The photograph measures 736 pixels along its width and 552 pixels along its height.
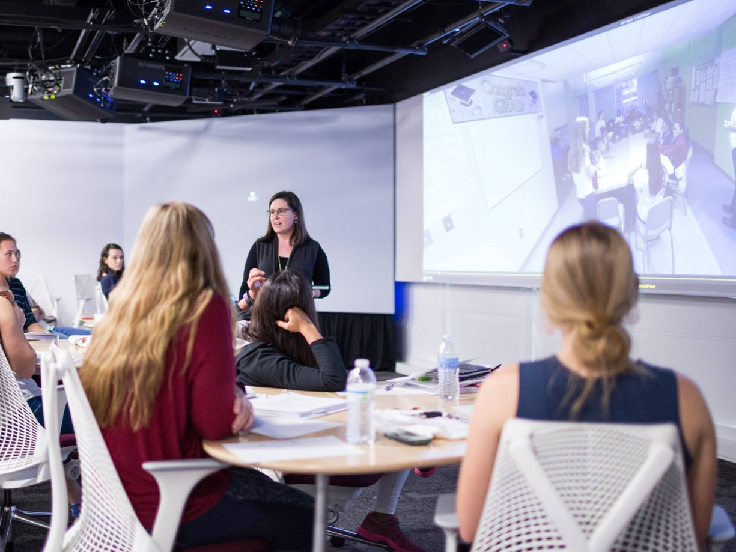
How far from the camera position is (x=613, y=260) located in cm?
144

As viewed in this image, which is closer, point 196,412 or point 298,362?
point 196,412

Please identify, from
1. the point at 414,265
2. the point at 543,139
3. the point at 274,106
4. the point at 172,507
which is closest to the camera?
the point at 172,507

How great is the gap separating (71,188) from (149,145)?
3.90 feet

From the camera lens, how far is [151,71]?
6807 millimetres

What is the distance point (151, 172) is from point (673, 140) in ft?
22.4

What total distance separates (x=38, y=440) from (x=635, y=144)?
401 centimetres

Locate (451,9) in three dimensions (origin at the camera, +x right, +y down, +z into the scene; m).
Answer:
(0.73, -2.33, 6.89)

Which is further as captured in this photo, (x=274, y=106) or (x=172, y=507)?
(x=274, y=106)

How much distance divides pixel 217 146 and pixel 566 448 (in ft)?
27.7

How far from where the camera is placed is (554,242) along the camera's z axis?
4.90 feet

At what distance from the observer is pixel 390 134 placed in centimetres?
829

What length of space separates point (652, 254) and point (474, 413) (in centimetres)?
390

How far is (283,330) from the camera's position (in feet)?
8.91

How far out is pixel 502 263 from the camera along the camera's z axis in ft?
21.5

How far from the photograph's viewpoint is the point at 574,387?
4.84 ft

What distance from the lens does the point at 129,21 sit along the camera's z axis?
6417mm

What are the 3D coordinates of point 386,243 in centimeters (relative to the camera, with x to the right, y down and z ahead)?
(19, -34, 834)

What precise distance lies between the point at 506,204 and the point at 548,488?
5227mm

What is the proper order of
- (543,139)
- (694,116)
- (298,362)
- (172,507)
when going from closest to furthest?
(172,507) < (298,362) < (694,116) < (543,139)

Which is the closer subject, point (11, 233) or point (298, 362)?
point (298, 362)

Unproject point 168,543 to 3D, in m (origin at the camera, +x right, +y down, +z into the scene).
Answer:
(-0.46, 0.62, 1.79)

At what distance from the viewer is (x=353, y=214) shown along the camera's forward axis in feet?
27.8
